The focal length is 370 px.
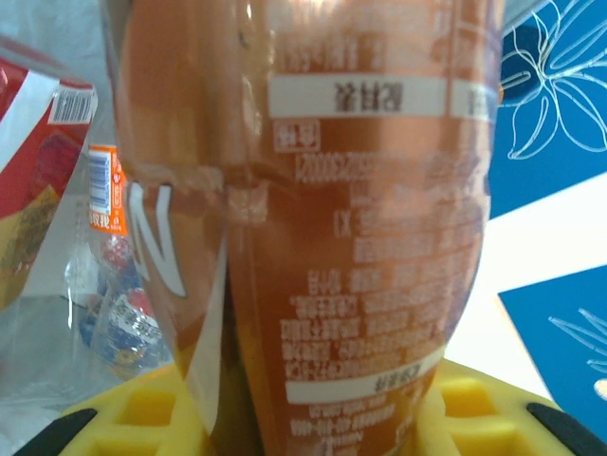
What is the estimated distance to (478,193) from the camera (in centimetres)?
6.4

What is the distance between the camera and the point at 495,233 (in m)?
0.638

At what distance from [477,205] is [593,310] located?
663 mm

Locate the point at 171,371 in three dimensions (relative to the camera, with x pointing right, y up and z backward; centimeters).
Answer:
(-2.7, -3.0, -7.7)

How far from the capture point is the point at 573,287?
1.893ft

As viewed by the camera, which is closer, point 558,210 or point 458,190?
point 458,190

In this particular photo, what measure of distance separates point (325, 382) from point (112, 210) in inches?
7.73

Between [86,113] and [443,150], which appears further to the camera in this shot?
[86,113]

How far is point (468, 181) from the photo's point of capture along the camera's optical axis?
0.062 meters

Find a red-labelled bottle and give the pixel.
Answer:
(136, 321)

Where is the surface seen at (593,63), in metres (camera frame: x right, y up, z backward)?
(0.394, 0.223, -0.503)

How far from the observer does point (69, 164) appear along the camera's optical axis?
209 millimetres

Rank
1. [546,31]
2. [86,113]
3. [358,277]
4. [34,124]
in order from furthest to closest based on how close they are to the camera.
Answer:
[546,31]
[86,113]
[34,124]
[358,277]

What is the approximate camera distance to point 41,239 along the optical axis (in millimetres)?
223

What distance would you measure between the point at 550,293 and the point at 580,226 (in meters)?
0.118

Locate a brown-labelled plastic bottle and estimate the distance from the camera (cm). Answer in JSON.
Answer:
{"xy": [360, 218], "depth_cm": 5.3}

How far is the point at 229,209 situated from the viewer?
0.054 meters

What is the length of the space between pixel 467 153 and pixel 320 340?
0.124 feet

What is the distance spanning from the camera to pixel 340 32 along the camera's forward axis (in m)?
0.048
